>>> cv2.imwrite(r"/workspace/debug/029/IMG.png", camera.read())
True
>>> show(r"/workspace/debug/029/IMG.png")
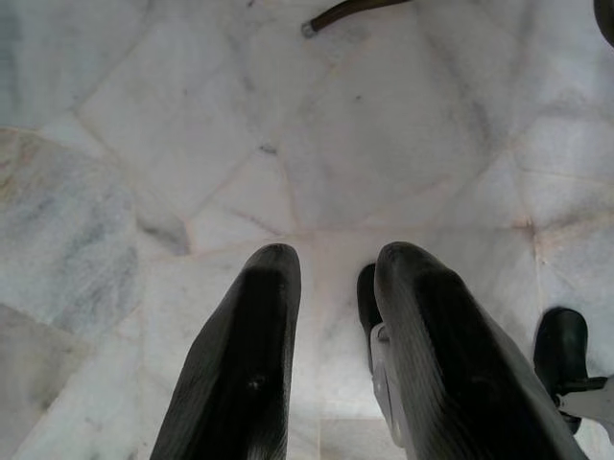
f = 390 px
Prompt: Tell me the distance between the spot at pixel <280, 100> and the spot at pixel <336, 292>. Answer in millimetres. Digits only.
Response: 363

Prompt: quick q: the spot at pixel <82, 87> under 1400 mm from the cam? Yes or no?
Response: yes

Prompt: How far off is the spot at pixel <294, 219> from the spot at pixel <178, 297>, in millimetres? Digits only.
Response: 255

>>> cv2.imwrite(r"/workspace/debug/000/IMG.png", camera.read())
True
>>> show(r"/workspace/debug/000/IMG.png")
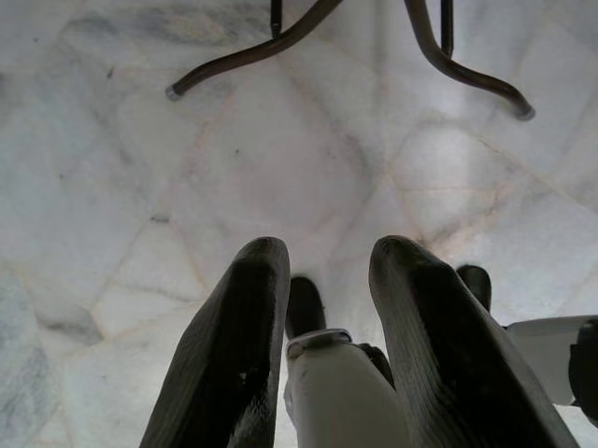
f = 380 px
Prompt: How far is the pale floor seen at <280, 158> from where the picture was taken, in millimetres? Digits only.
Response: 689

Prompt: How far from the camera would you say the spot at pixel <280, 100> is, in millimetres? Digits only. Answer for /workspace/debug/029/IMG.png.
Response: 712

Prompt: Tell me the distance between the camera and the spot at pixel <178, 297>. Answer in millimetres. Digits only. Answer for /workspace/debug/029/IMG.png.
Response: 710

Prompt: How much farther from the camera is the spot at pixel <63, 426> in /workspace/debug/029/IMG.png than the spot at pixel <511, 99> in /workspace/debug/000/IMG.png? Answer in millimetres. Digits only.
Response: 104

